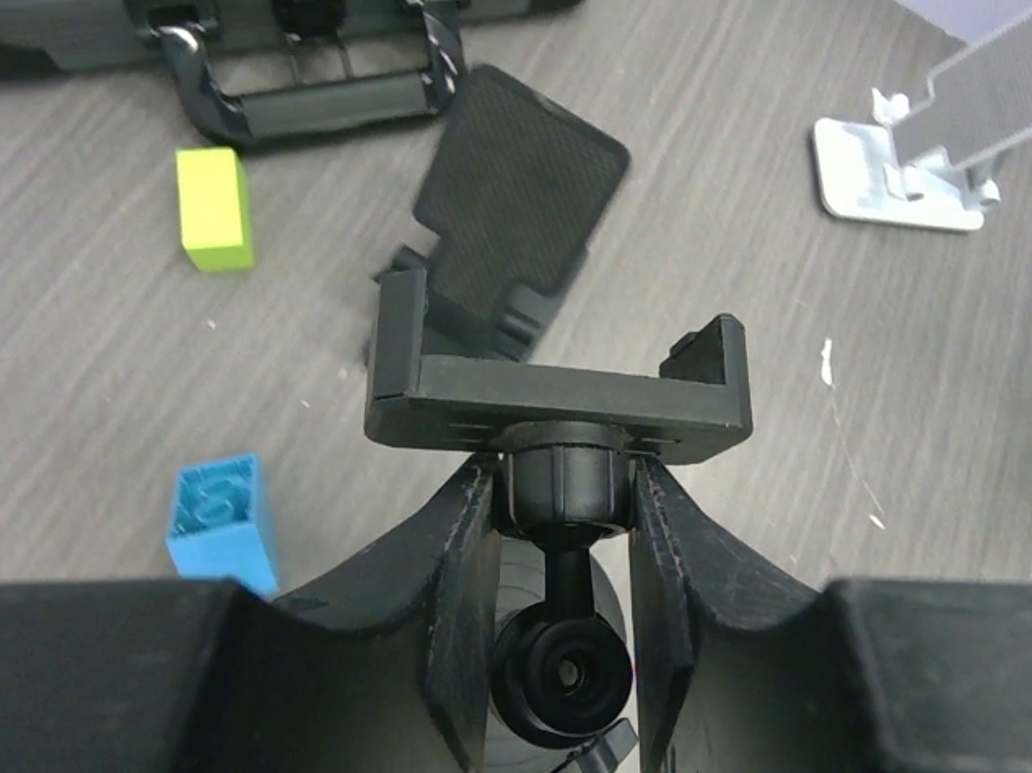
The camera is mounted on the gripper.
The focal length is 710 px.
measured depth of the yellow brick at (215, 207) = 31.4 cm
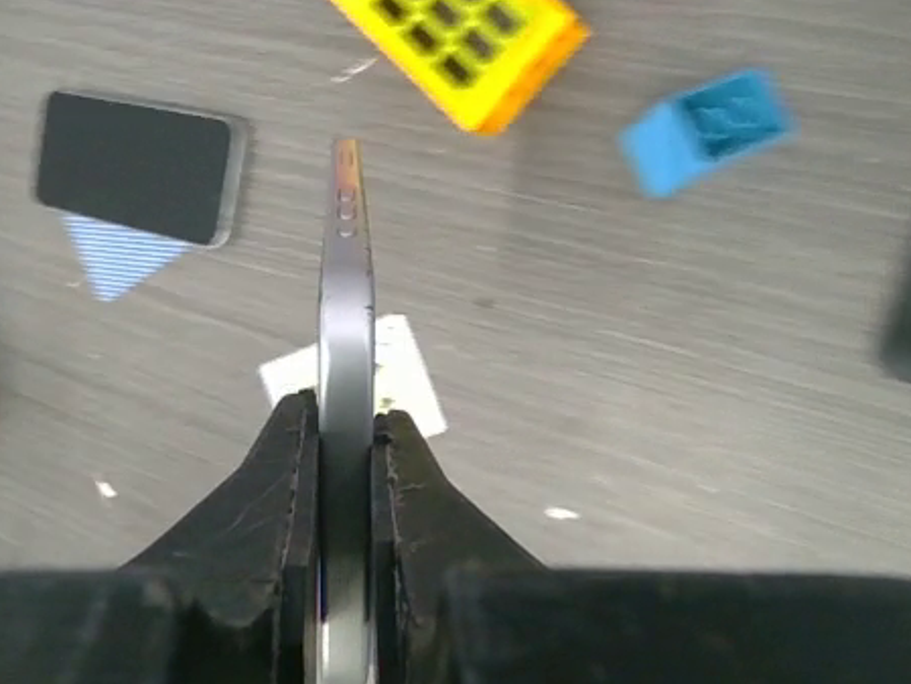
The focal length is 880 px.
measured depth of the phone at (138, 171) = 49.6 cm
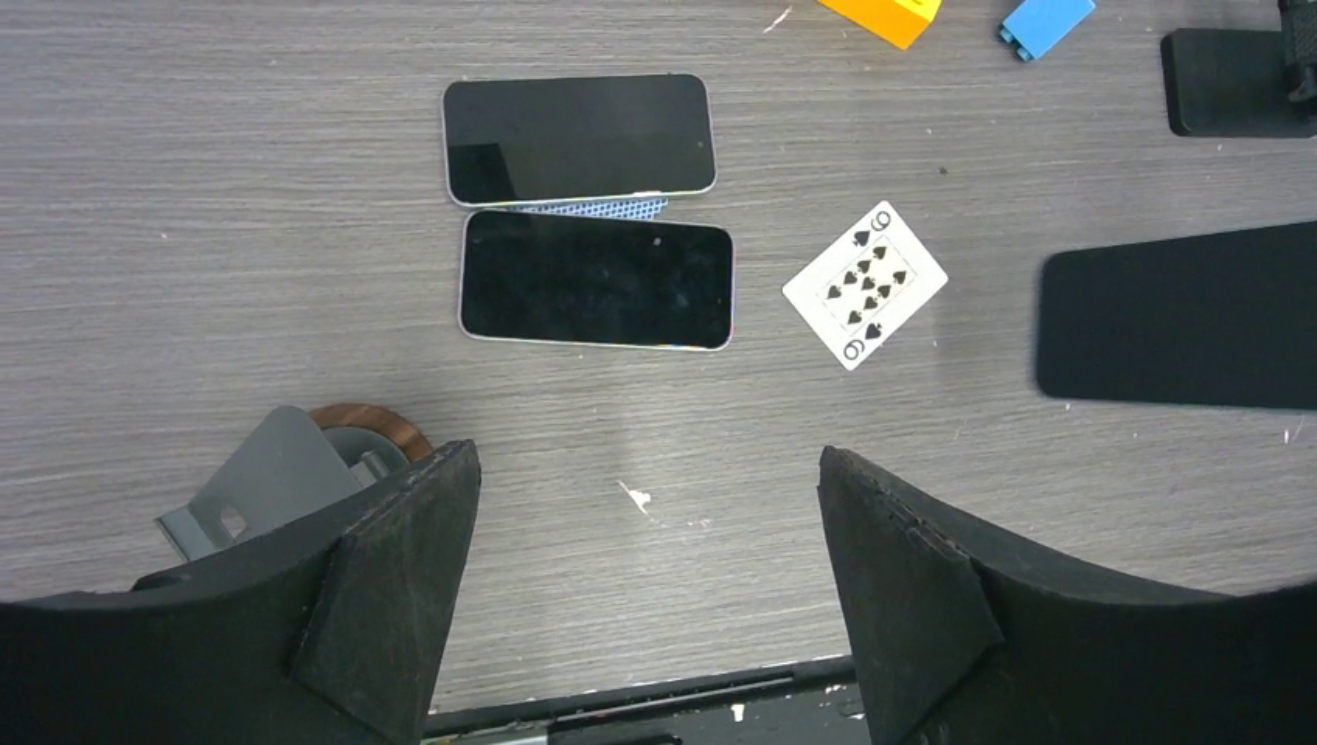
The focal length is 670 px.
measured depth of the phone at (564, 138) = 36.5 cm
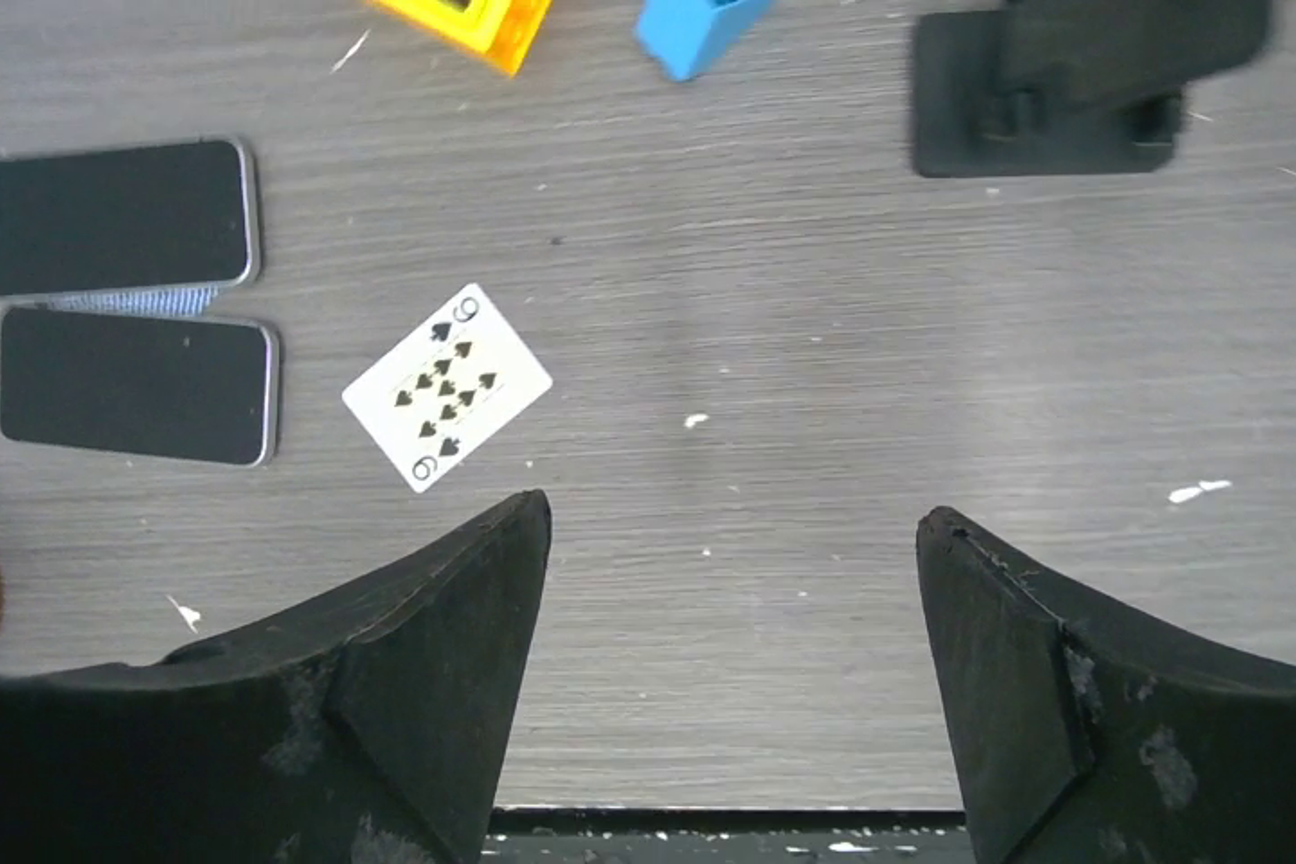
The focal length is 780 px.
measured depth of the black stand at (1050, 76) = 28.1 cm
